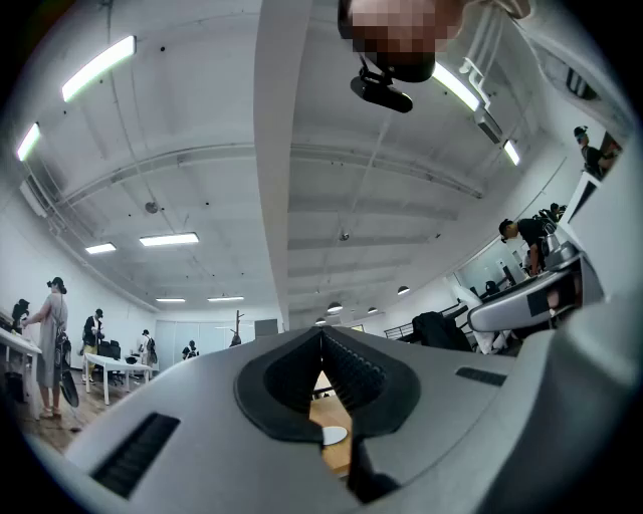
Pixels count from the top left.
1. As seen in the photo, which lies farther from the camera: the surface at (405, 301) or the surface at (450, 238)?
the surface at (405, 301)
2. Let me check the distance from the surface at (317, 145) to the surface at (423, 190).
2.84m
3. I want to know how far the surface at (450, 238) is from the surface at (405, 301).
4.21m
4. 3m: is the surface at (420, 282) farther than that from the camera? Answer yes or no.
yes
5. The surface at (450, 328) or the surface at (366, 136): which one is nearer the camera?
the surface at (450, 328)
